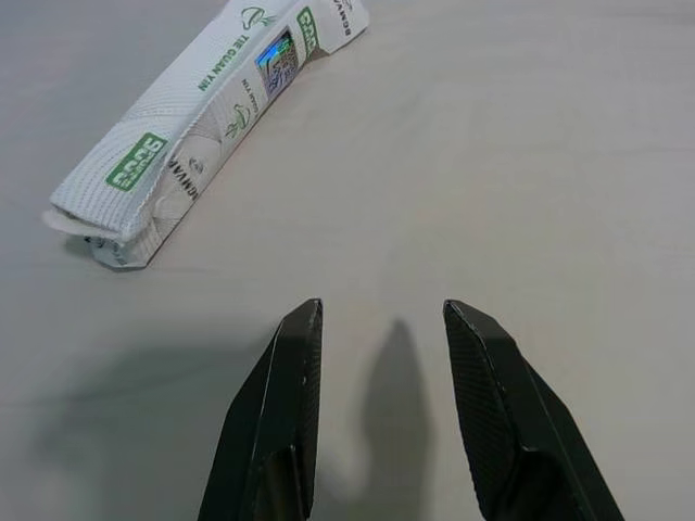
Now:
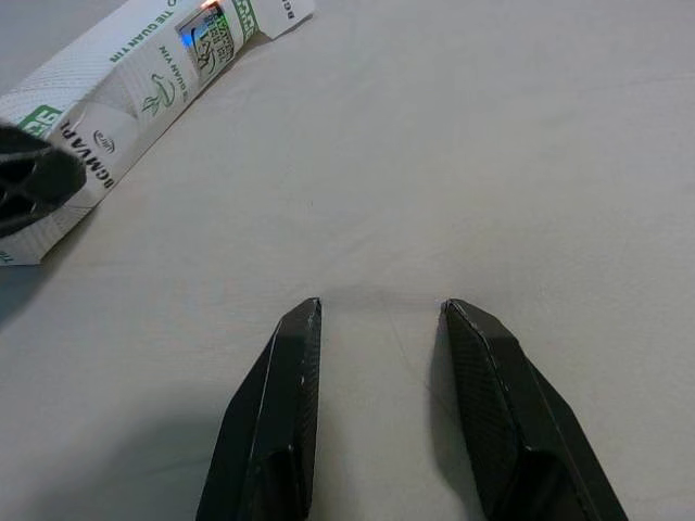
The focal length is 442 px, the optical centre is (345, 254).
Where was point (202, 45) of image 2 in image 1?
[274, 71]
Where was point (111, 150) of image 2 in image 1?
[200, 171]
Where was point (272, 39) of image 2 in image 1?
[329, 54]
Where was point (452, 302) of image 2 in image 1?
on the gripper
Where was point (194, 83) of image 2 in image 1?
[264, 104]
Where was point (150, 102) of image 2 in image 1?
[231, 128]
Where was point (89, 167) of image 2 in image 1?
[183, 187]
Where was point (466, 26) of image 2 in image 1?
[506, 66]
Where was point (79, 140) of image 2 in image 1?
[179, 167]
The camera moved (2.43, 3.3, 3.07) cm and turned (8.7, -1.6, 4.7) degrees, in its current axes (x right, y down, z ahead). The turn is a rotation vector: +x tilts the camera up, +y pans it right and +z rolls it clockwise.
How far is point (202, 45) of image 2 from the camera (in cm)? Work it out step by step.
Match in image 1: (274, 71)
Lens distortion: small
Corrected for the turn = (274, 71) rotated by (-8.7, 1.6, -4.7) degrees = (278, 152)
Disparity in y = 152 - 45 = 107 px
Pixels from centre = 152 - 254 = -102 px
Depth = (focal length * move down - pixels from centre * move ahead) / disparity = (442 * 3.3 - (-102) * 3.07) / 107 = (1458.6 - (-313.14)) / 107 = 1771.74 / 107 = 16.6 cm
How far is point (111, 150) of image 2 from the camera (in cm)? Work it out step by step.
Match in image 1: (200, 171)
Lens distortion: small
Corrected for the turn = (200, 171) rotated by (-8.7, 1.6, -4.7) degrees = (212, 251)
Disparity in x = 212 - 111 = 101 px
Pixels from centre = 212 - 345 = -133 px
Depth = (focal length * move right - pixels from centre * move ahead) / disparity = (442 * 2.43 - (-133) * 3.07) / 101 = (1074.06 - (-408.31)) / 101 = 1482.37 / 101 = 14.7 cm
